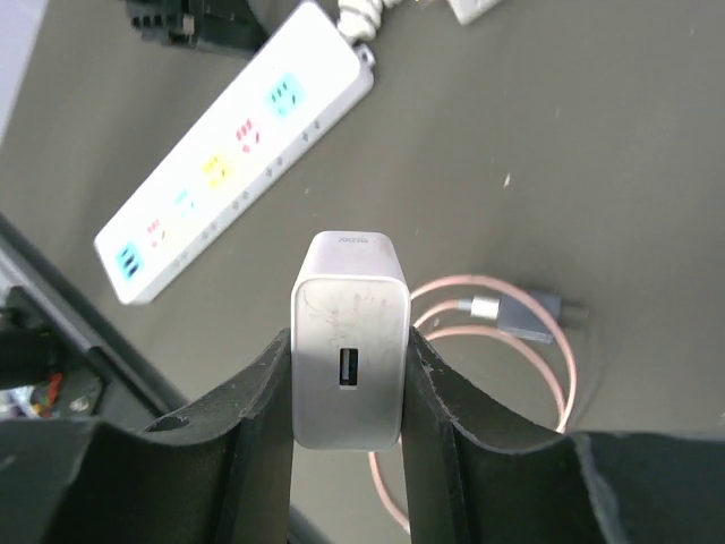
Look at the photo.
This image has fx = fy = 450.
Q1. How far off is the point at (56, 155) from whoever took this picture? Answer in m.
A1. 0.509 m

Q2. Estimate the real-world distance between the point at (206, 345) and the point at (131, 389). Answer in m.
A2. 0.112 m

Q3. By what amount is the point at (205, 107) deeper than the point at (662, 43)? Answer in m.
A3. 0.151 m

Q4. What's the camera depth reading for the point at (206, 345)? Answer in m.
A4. 0.403 m

